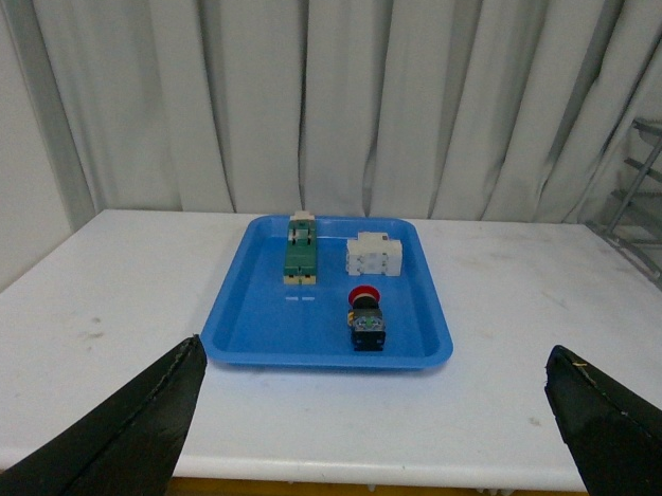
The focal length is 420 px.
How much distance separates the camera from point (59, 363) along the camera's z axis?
1.464 ft

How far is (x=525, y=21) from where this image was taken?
0.58 meters

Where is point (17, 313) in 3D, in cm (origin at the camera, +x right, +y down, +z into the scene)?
(-38.6, 8.1, 51.5)

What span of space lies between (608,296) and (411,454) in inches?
15.29

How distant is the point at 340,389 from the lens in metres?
0.42

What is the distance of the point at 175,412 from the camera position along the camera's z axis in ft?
0.28

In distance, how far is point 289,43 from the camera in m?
0.59

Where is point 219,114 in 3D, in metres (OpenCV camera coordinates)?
(-0.175, -0.210, 0.667)

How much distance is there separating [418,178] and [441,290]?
0.708 feet

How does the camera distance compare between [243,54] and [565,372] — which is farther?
[243,54]

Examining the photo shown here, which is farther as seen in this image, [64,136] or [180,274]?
[64,136]

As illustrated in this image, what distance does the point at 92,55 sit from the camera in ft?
2.03

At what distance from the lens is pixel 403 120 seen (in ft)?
2.11

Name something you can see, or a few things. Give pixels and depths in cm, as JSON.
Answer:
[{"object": "green-and-cream switch", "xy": [301, 254], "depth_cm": 58.2}, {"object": "white block", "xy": [373, 256], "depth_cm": 58.0}, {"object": "button", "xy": [365, 322], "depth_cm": 45.9}, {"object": "blue tray", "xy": [269, 331], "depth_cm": 49.2}]

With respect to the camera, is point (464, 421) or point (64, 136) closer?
point (464, 421)

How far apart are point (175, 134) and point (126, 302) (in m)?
0.29

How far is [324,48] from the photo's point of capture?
0.60 m

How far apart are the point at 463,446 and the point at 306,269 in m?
0.28
